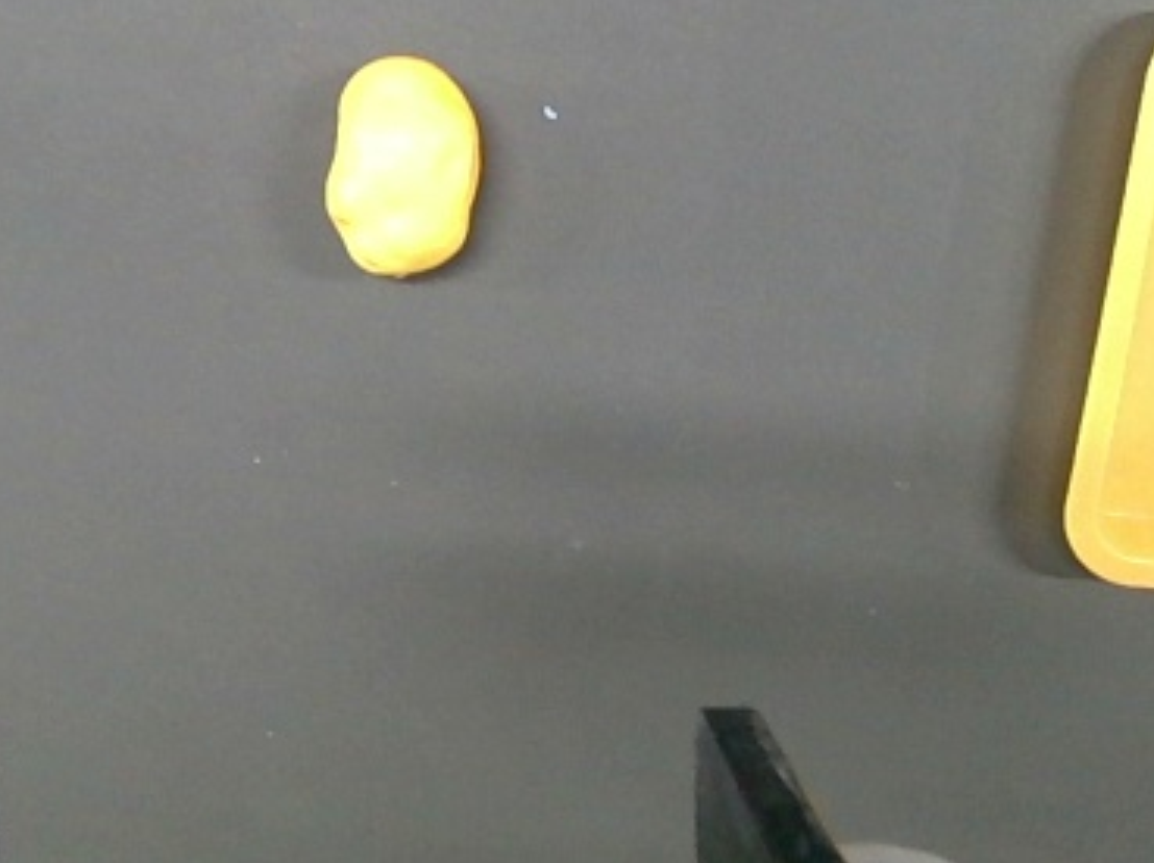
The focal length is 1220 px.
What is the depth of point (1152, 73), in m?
0.504
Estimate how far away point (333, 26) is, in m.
0.541
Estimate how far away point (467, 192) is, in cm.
51.9
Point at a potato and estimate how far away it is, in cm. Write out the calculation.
Location: (408, 145)
Opposite edges: (387, 273), (422, 60)
Size in the image = √((422 - 387)² + (273 - 60)²) = 216 px
True size ≈ 9.2 cm
Distance = focal length · true size / size in the image = 1220 · 9.2 / 216 = 52.0 cm
